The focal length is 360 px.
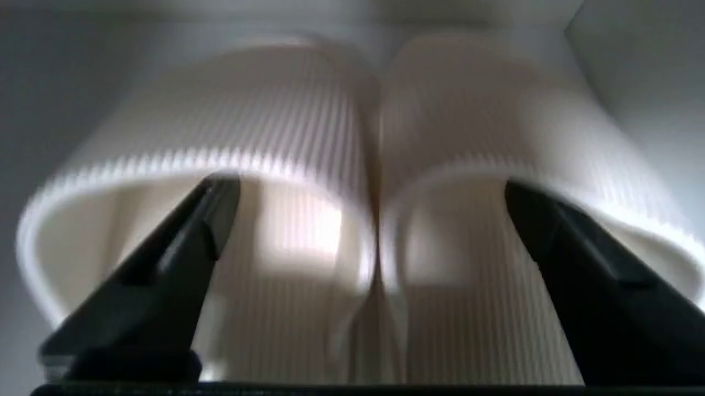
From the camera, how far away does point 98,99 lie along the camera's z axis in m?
0.167

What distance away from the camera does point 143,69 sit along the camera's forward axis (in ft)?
0.566

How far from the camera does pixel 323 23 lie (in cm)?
18.0

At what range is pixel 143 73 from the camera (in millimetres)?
172

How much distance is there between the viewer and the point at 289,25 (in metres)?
0.182

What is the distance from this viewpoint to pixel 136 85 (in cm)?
17.0

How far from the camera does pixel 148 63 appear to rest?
174mm

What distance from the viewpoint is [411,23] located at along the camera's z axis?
7.07 inches

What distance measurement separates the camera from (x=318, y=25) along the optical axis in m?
0.180
